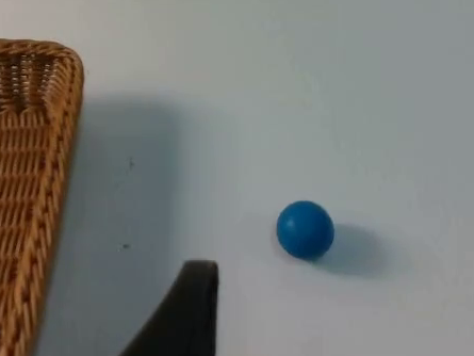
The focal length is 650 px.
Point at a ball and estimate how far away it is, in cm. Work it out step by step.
Pixel: (305, 228)
Opposite edges: (305, 200), (305, 260)
Size in pixels = 260 - 200 = 60 px
Physical size ≈ 4.3 cm
Depth = focal length · physical size / size in pixels = 650 · 4.3 / 60 = 46.6 cm
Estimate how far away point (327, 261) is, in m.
0.493
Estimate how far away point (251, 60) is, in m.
0.635
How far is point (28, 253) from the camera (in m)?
0.416
